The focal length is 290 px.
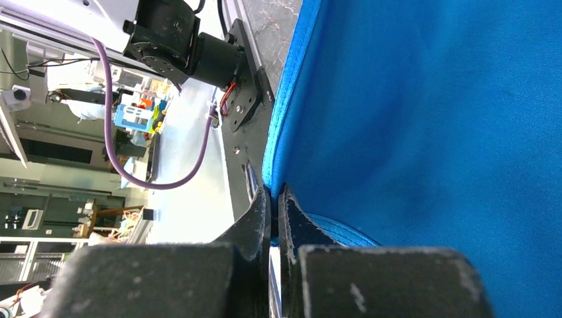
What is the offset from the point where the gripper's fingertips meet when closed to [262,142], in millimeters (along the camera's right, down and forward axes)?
(-17, -36, 171)

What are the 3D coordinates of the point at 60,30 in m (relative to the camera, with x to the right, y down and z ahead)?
(-0.435, -0.257, 0.565)

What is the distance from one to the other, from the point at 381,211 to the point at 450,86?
80mm

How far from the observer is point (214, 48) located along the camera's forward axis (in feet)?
1.20

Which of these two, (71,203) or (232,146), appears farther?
(71,203)

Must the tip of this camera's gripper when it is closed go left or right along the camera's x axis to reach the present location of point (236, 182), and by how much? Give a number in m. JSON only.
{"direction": "left", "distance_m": 0.051}

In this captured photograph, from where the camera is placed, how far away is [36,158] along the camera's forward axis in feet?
16.39

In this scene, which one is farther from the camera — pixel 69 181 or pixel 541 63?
pixel 69 181

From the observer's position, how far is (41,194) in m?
4.80

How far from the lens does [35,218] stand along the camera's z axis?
4441 millimetres

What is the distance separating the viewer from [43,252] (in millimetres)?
3547

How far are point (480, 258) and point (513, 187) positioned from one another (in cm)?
3.6

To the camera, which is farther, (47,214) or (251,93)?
(47,214)

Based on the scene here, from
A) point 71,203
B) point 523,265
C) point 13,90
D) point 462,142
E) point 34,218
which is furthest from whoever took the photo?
point 71,203

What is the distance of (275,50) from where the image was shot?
1.128 feet

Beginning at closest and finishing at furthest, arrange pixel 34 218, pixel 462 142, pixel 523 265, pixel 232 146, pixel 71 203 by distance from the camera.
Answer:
pixel 523 265 → pixel 462 142 → pixel 232 146 → pixel 34 218 → pixel 71 203

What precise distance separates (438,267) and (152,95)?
35.39 inches

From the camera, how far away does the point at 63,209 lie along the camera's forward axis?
4815 mm

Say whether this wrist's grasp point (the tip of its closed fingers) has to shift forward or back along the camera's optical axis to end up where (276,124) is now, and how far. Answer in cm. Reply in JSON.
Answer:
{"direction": "back", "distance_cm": 2.1}

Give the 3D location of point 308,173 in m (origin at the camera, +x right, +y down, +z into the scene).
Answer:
(0.016, 0.008, 0.157)

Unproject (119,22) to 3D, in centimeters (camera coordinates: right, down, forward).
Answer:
(-16.4, -14.2, 29.2)

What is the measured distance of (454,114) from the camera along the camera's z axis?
0.15 metres

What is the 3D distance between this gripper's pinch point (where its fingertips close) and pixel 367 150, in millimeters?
60

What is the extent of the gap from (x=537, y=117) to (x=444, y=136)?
0.04m

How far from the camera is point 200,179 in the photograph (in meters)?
0.47

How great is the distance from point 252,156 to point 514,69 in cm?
24.5

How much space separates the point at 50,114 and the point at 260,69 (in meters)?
6.32
